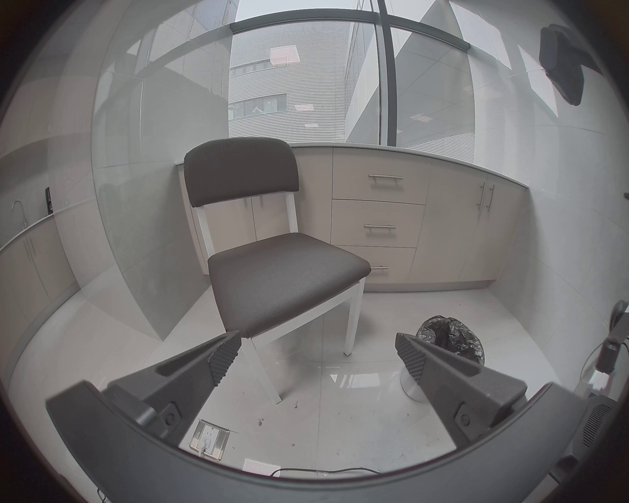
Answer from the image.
Quick one: point (226, 288) or point (312, 349), which is farther out from the camera? Answer in a sentence.
=> That's point (312, 349).
Estimate the true distance between point (411, 157) and point (226, 288). Tell me briefly.
=> Straight line: 0.831 m.
What depth does the camera see point (160, 273) at? Answer in a sentence.
=> I'd say 0.631 m.
Judging from the image, how far is point (160, 273) from point (354, 218)? Answer in a sentence.
=> I get 0.963 m.
Tell me the distance from the viewpoint to point (318, 281). Tell me briefly.
=> 0.360 m.
Tell me the distance from the viewpoint to point (424, 124). Answer in a sentence.
=> It's about 0.900 m away.
Find the distance between point (411, 157) and the camera. Answer in a sentence.
=> The depth is 0.612 m.
